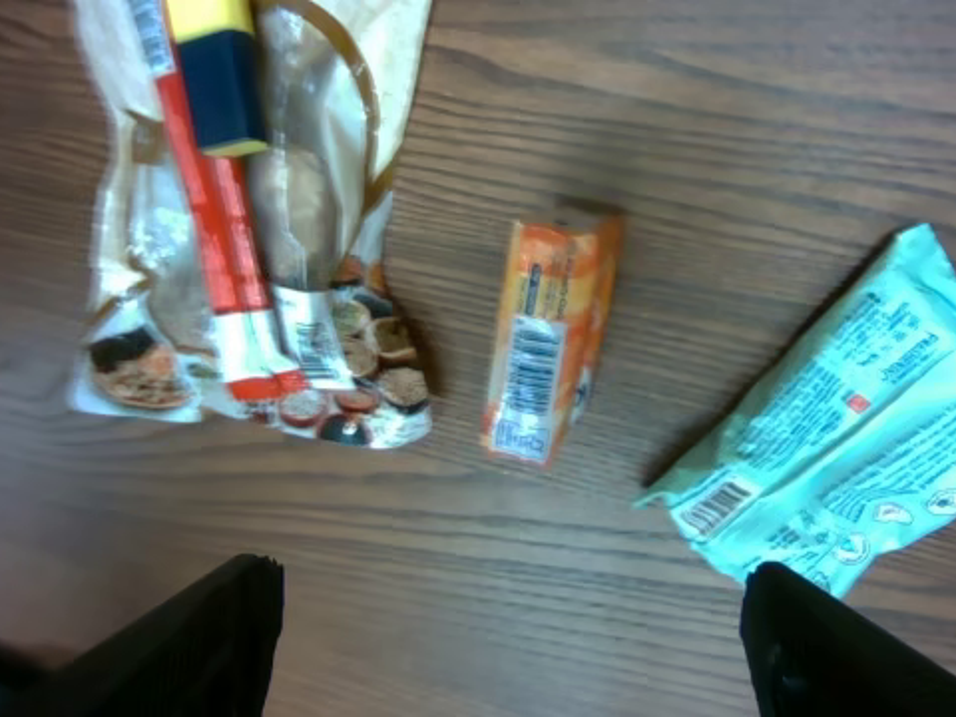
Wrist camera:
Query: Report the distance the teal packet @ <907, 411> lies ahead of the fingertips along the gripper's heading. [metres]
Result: The teal packet @ <907, 411>: 0.096 m.
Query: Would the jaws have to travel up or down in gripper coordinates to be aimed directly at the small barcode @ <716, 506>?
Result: Shift down.
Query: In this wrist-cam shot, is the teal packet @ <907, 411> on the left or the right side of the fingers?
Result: Right, judging by the image.
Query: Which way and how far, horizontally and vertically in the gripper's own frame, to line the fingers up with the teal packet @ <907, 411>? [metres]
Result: You'd move 0.116 m right and 0.023 m down.
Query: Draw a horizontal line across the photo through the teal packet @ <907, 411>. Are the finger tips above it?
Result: No.
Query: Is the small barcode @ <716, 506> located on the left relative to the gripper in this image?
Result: No.
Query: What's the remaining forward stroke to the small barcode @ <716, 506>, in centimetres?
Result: 11.0 cm or so.
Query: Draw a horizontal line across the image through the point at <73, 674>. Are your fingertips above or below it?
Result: The fingertips appear above the point at <73, 674> in the image.
